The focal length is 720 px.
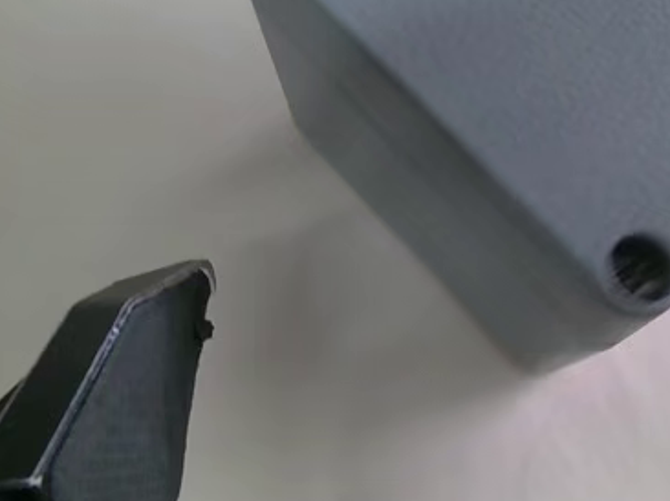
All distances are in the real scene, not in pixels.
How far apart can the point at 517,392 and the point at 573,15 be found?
0.227 ft

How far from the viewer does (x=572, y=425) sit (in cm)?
12.3

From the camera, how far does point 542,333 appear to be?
0.326 ft

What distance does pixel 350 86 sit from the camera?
99 millimetres

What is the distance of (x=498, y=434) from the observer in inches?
4.89

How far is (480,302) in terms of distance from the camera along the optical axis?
118 mm

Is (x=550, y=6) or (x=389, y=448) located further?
(x=389, y=448)

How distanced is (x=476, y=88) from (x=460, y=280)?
47 millimetres

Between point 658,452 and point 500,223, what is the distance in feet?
0.204

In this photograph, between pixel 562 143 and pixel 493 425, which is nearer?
pixel 562 143

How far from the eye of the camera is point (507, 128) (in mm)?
78

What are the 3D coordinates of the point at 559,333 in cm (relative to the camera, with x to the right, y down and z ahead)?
(3.0, 1.1, 9.3)

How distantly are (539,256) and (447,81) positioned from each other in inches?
0.91

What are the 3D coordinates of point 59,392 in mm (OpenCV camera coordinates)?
(-25, 13, 68)

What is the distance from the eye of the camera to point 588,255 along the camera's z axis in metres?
0.073

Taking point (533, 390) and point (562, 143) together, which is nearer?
point (562, 143)

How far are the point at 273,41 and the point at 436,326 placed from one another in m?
0.057

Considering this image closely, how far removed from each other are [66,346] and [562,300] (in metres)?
0.055

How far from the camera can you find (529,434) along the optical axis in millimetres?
124

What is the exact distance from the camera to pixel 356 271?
134 millimetres

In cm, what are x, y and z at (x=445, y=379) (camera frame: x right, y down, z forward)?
(2.0, 2.3, 12.8)
